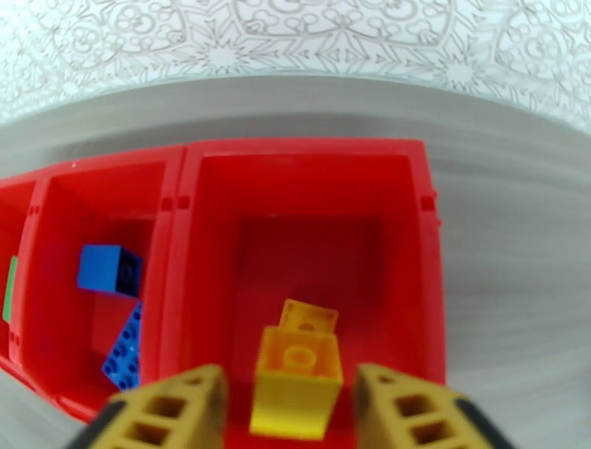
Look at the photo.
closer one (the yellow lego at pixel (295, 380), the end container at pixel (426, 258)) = yellow lego
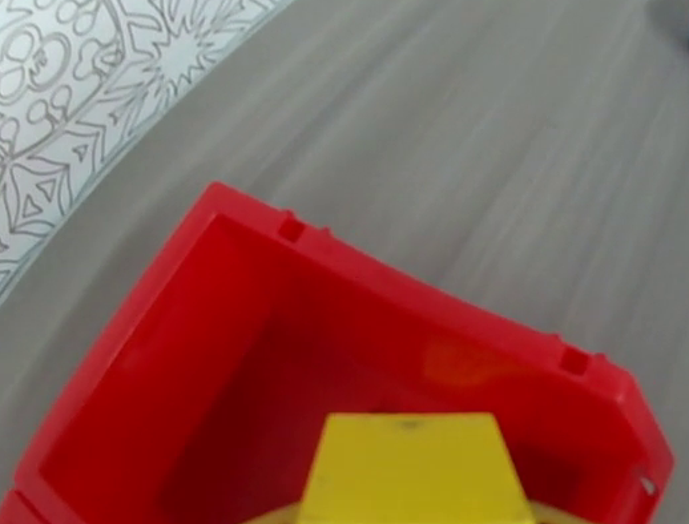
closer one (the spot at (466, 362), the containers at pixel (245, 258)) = spot at (466, 362)
